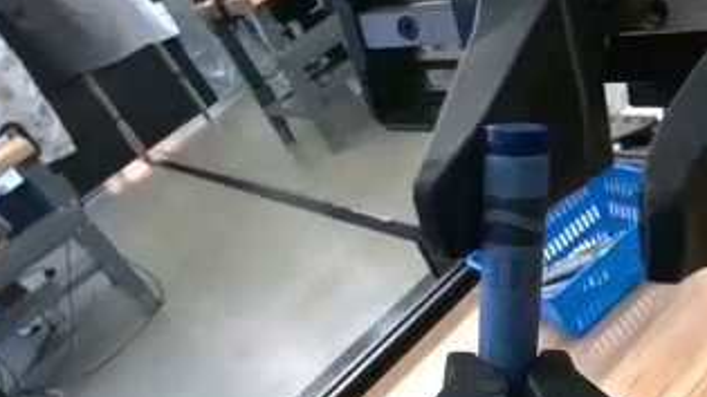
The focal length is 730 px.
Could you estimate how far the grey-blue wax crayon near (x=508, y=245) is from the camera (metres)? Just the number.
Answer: 0.09
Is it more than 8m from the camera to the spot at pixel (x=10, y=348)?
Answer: no
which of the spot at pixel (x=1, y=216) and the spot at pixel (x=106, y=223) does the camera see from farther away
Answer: spot at pixel (x=106, y=223)
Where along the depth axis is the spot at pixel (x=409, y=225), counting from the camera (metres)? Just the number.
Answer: 2.77
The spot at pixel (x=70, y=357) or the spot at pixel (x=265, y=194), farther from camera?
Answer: spot at pixel (x=265, y=194)
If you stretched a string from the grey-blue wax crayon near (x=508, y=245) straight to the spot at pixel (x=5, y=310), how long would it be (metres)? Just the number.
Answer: 3.67
